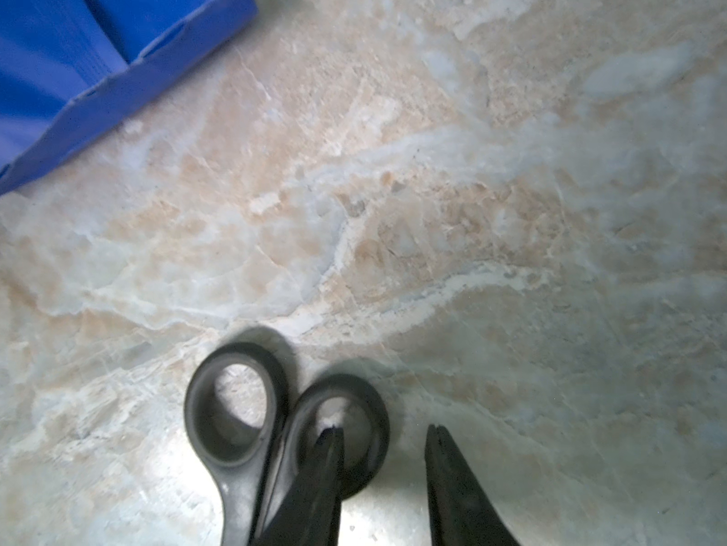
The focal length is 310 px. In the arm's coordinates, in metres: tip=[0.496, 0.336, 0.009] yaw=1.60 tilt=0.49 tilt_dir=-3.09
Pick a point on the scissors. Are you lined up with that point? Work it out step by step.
Scissors: pixel (255, 471)
Going straight down, the gripper lands at: (380, 444)
Error right in the picture: about -0.038 m
Error up in the picture: about -0.007 m
Picture right, in the arm's axes = (cos(yaw), sin(yaw)) = (cos(1.60), sin(1.60)) = (-0.029, 1.000)
Picture up, in the arm's axes = (-sin(yaw), cos(yaw)) = (-1.000, -0.029)
Move = error right * picture right + error up * picture up = -0.038 * (-0.029, 1.000) + (-0.007) * (-1.000, -0.029) = (0.008, -0.038) m
New position = tip + move = (0.496, 0.336) + (0.008, -0.038) = (0.504, 0.298) m
Length of the move = sqrt(0.008^2 + (-0.038)^2) = 0.039 m
Lined up (within 0.02 m)? 0.039 >= 0.02, so no
